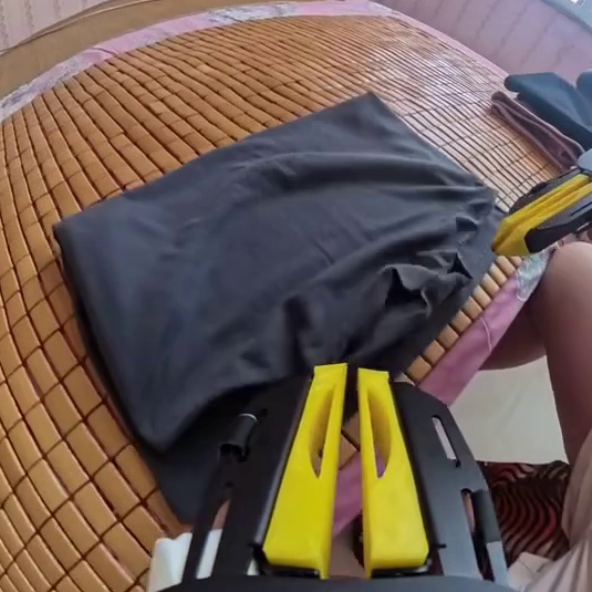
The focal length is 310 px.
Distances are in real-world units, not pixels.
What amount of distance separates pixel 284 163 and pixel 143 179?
17.7cm

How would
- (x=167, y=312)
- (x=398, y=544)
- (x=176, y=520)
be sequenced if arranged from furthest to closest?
(x=167, y=312) > (x=176, y=520) > (x=398, y=544)

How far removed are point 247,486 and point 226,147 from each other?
0.405 metres

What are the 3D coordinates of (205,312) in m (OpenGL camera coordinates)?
(-0.082, -0.013, -0.279)

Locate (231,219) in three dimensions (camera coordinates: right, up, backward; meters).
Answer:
(-0.070, 0.083, -0.338)

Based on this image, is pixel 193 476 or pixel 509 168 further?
pixel 509 168

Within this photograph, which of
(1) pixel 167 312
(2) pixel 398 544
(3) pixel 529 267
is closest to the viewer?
(2) pixel 398 544

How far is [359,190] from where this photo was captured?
1.209ft

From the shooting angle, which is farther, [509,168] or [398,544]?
[509,168]

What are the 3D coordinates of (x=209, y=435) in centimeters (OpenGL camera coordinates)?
(-7.2, -10.6, -22.6)

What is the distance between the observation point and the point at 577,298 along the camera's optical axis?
331 millimetres

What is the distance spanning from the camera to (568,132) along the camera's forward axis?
1.623 ft

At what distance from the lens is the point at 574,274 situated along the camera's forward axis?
0.353m

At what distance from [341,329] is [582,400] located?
0.319 metres

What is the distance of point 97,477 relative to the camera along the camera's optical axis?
0.207 metres

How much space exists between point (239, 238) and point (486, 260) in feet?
0.967

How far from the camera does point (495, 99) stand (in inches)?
22.79

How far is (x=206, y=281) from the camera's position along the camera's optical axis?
29.6cm

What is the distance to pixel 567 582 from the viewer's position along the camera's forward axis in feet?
0.382

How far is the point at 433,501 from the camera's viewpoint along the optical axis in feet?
0.187

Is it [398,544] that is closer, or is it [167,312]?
[398,544]

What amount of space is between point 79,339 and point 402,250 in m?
0.341

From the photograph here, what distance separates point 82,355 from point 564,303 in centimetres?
59.9
